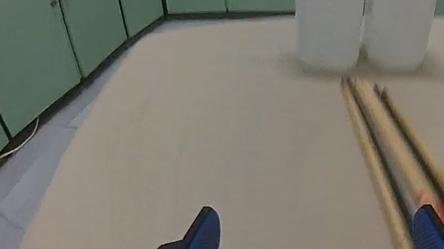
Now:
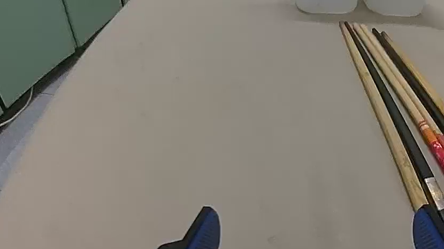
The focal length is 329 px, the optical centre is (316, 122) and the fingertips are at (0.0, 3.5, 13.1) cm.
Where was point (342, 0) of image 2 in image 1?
[343, 55]
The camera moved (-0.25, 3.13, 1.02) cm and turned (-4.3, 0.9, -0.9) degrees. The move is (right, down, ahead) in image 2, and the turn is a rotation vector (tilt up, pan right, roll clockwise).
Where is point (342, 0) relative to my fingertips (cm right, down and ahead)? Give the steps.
Same point in image 1: (343, 55)
Lens distortion: too large to triangulate
Estimated depth ≈ 32.2 cm
Right of the camera ≈ 2.7 cm
Down from the camera ≈ -12.6 cm
From the fingertips = (right, down, depth) - fingertips = (2.7, -12.6, 32.2) - (0.0, 3.5, 13.1) = (2.7, -16.1, 19.1) cm
Between the fingers? no
